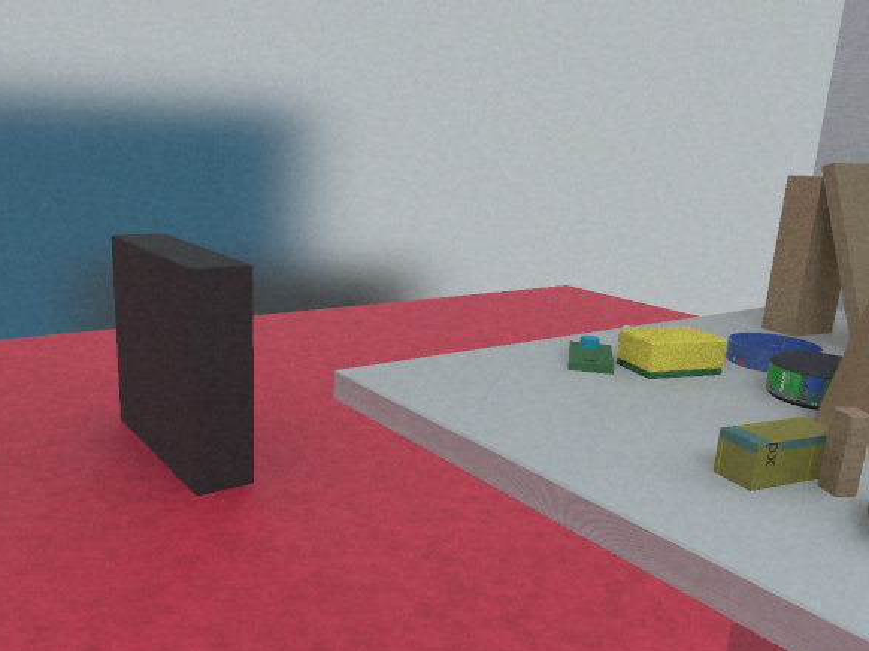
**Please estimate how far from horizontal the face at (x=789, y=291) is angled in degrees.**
90

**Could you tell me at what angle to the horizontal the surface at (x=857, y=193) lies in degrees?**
68

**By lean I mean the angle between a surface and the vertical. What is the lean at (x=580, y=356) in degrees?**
89

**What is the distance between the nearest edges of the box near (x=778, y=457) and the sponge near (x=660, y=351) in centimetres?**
19.7

